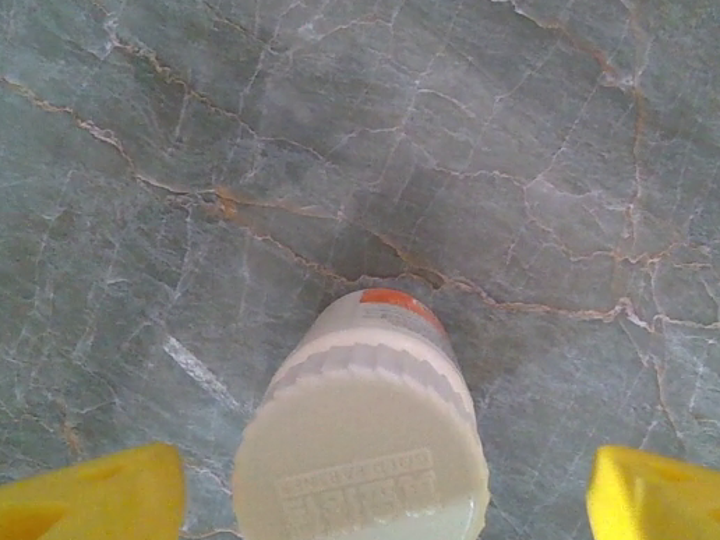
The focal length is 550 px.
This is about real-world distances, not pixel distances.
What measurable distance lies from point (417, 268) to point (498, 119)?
50 millimetres

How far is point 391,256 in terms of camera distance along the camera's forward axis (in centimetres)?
16.4

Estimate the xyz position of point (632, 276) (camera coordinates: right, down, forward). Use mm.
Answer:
(82, 2, 159)

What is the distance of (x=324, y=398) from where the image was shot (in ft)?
0.277

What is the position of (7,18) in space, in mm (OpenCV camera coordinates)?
(-104, -74, 165)

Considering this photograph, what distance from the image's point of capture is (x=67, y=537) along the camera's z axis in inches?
2.52

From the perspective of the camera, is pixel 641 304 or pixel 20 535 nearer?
pixel 20 535

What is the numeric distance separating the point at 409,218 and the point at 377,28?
5.6 cm

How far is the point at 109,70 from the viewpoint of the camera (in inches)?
6.46

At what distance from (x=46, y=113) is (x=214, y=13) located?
59 mm

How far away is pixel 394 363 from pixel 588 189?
10.2 cm

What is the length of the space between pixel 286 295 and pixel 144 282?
4.4 centimetres

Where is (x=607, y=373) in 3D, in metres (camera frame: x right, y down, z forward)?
(0.075, 0.031, 0.162)

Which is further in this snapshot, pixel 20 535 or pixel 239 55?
pixel 239 55

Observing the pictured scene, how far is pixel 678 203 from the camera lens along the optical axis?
0.156 meters

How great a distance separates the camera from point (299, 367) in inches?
3.56

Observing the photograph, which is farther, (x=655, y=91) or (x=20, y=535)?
(x=655, y=91)

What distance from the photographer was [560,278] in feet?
0.528

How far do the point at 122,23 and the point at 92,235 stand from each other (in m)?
0.064

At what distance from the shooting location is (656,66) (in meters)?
0.153

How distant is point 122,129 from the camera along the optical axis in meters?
0.165
